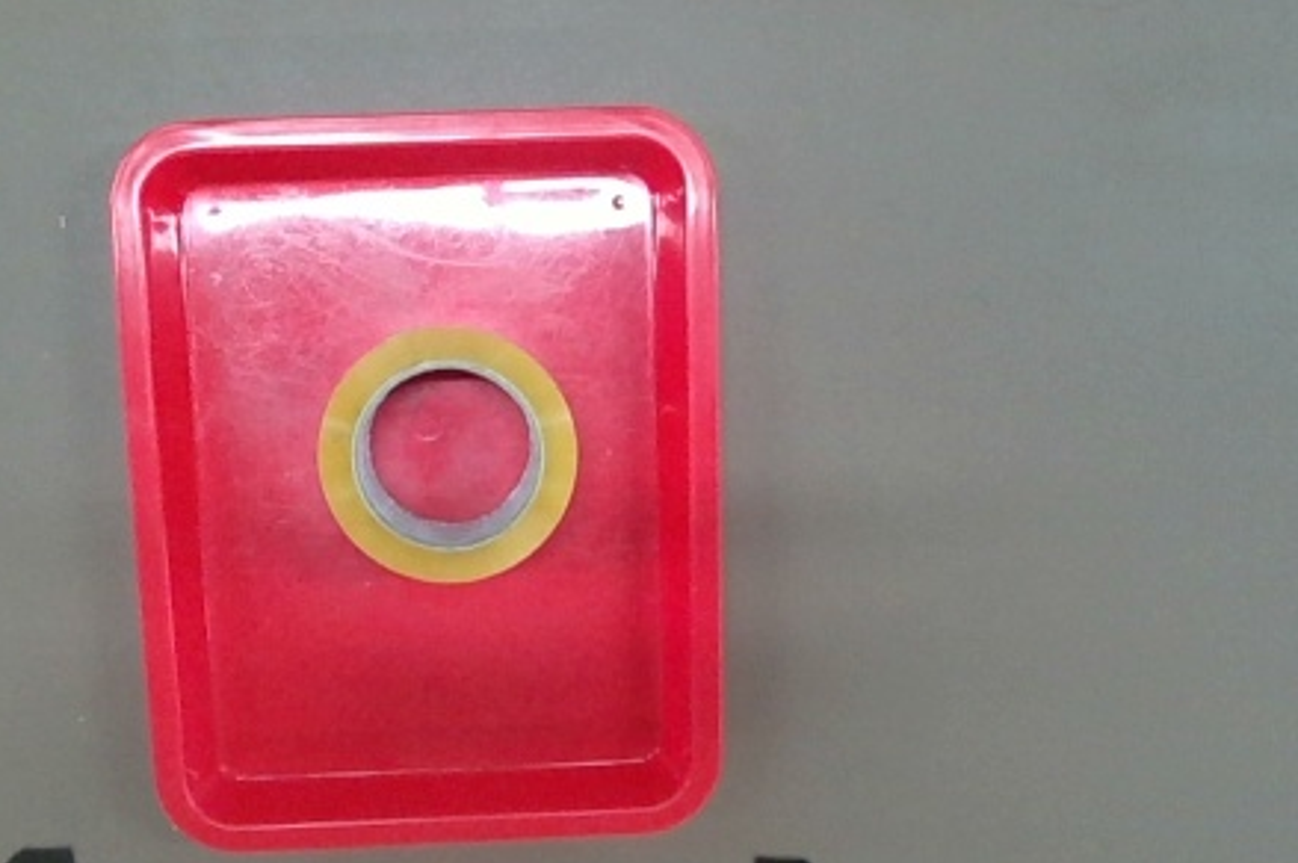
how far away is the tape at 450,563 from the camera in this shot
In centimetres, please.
50.2 centimetres
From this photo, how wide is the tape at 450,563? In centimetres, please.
11.1 centimetres
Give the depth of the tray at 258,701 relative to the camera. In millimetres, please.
558 millimetres
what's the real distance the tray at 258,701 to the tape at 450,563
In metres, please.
0.133 metres
